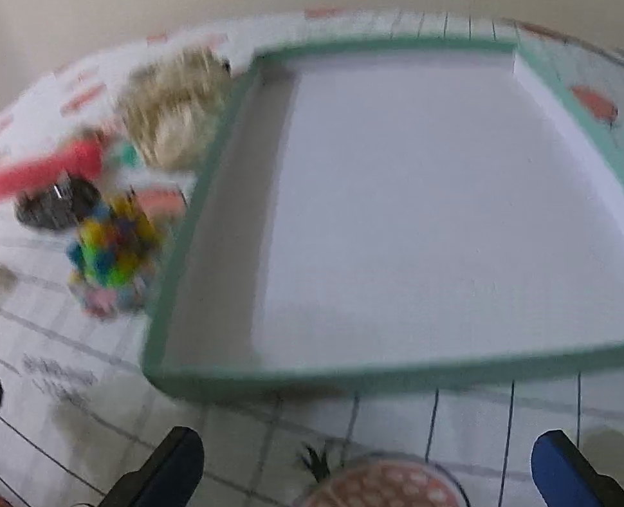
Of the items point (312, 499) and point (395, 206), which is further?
point (395, 206)

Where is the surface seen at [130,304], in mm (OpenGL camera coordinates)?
(-88, -22, -177)

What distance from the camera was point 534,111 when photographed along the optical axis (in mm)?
243

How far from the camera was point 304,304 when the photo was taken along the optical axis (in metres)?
0.16

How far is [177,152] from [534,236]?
0.683 ft

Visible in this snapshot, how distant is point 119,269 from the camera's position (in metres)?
0.18

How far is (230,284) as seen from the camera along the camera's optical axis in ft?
0.57

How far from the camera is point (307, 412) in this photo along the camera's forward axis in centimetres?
12.8

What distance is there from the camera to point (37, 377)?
159mm

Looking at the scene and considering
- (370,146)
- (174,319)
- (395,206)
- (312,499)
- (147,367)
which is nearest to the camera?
(312,499)

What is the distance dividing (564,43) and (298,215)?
0.42 metres

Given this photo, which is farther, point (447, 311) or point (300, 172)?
point (300, 172)

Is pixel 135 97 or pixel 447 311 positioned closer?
pixel 447 311

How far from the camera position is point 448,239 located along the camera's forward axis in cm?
17.2

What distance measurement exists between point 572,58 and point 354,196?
0.35 metres

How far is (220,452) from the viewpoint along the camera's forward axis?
12.4 cm

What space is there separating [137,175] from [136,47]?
0.42 m

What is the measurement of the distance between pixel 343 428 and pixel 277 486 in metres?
0.03

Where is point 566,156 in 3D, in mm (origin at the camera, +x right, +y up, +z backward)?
(155, 66, -205)

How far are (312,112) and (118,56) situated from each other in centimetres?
46.0

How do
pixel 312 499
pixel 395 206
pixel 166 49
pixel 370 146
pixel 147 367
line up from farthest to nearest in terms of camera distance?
pixel 166 49
pixel 370 146
pixel 395 206
pixel 147 367
pixel 312 499

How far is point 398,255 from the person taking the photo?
0.17 meters

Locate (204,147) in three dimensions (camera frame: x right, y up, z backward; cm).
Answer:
(-6.8, 6.8, -23.8)
